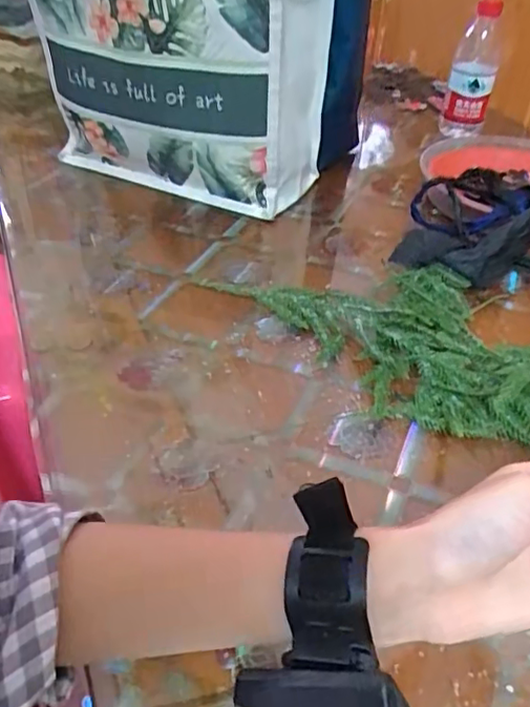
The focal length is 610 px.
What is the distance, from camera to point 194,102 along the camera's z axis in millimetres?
602

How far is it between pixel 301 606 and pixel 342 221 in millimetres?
485

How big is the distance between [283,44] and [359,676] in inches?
21.55

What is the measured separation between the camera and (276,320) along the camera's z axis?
1.725 ft

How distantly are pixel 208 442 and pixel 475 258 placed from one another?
0.319 metres

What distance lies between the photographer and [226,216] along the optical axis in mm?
657

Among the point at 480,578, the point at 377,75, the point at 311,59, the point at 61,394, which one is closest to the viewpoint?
the point at 480,578

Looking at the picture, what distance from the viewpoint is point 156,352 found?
0.481 metres

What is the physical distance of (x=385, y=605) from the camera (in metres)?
0.254

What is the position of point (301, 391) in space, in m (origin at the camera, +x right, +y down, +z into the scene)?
(0.028, 0.029, 0.463)

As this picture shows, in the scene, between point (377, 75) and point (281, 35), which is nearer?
point (281, 35)

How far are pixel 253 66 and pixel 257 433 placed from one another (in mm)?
352

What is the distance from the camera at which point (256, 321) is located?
0.523 metres

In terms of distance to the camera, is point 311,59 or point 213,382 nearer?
point 213,382

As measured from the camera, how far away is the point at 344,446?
1.380 ft

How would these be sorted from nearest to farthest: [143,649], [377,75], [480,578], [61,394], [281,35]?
[480,578]
[143,649]
[61,394]
[281,35]
[377,75]

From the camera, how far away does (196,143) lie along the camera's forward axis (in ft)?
2.029

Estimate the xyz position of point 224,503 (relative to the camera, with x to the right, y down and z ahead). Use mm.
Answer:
(-26, 95, 384)

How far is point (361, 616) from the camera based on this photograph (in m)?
0.251

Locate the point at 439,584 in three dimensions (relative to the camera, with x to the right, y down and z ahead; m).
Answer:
(0.072, 0.095, 0.250)

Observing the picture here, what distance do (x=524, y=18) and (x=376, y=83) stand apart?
0.261m

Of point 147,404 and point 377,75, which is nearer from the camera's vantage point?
point 147,404

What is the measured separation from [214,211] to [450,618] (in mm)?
510
